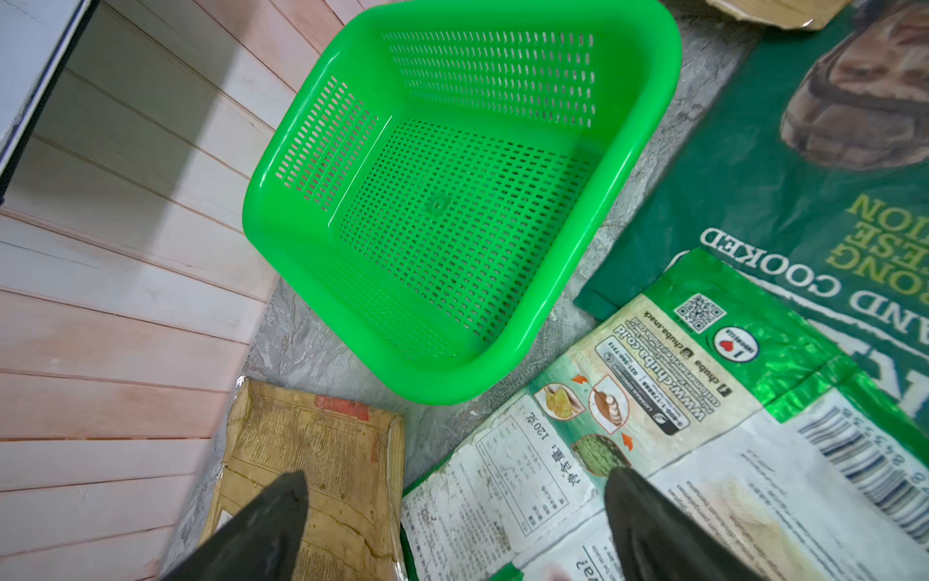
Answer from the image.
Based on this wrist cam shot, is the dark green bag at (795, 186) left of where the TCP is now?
no
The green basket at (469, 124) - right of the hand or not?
yes
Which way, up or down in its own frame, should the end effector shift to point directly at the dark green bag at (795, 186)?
up
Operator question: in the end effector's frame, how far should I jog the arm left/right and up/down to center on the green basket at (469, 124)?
right by 1.3 cm and up by 8.4 cm
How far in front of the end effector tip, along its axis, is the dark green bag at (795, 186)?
13.8 cm
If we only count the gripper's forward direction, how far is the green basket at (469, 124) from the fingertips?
32.7 cm
